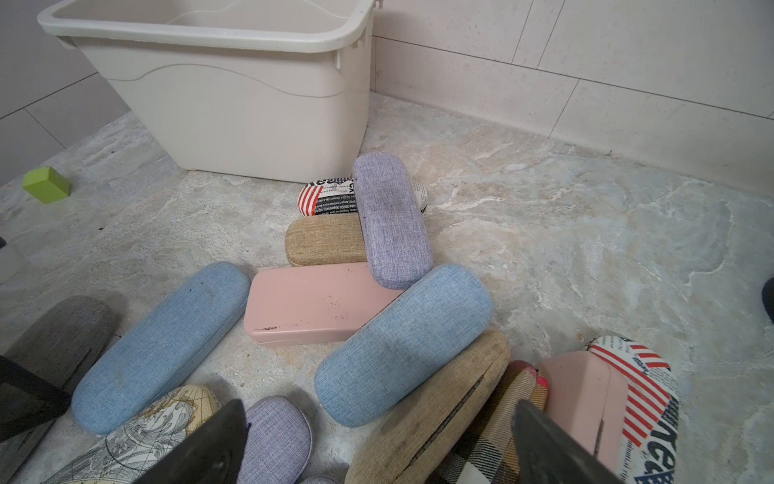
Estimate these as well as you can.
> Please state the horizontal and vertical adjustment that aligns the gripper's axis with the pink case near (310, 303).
left 64 mm, then down 67 mm
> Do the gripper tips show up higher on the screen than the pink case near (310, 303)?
no
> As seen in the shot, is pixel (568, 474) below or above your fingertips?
below
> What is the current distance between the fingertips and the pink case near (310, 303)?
179 mm
